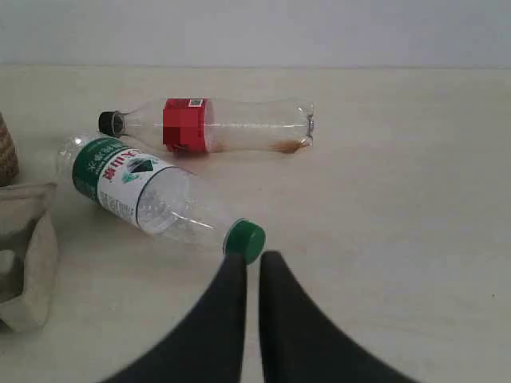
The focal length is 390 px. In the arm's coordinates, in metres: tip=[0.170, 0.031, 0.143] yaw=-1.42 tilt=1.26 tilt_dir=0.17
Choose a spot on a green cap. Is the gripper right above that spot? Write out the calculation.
Green cap: at (245, 240)
Spot straight below the gripper: below the picture
Error right in the picture ≈ -0.010 m
Error up in the picture ≈ 0.128 m
Picture right, in the arm's axes = (cos(yaw), sin(yaw)) = (cos(-1.42), sin(-1.42)) = (0.150, -0.989)
Picture up, in the arm's axes = (-sin(yaw), cos(yaw)) = (0.989, 0.150)
Move = error right × picture right + error up × picture up = -0.010 × (0.150, -0.989) + 0.128 × (0.989, 0.150) = (0.125, 0.029) m
Target = tip + move = (0.170, 0.031) + (0.125, 0.029) = (0.295, 0.060) m
Distance to move = √(0.125² + 0.029²) = 0.128 m
Lined up (within 0.02 m)? 0.128 ≥ 0.02, so no
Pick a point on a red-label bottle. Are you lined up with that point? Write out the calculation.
Red-label bottle: at (211, 127)
Spot straight below the gripper: below the picture
Error right in the picture ≈ -0.050 m
Error up in the picture ≈ 0.302 m
Picture right, in the arm's axes = (cos(yaw), sin(yaw)) = (cos(-1.42), sin(-1.42)) = (0.150, -0.989)
Picture up, in the arm's axes = (-sin(yaw), cos(yaw)) = (0.989, 0.150)
Move = error right × picture right + error up × picture up = -0.050 × (0.150, -0.989) + 0.302 × (0.989, 0.150) = (0.291, 0.095) m
Target = tip + move = (0.170, 0.031) + (0.291, 0.095) = (0.461, 0.126) m
Distance to move = √(0.291² + 0.095²) = 0.306 m
Lined up (within 0.02 m)? 0.306 ≥ 0.02, so no
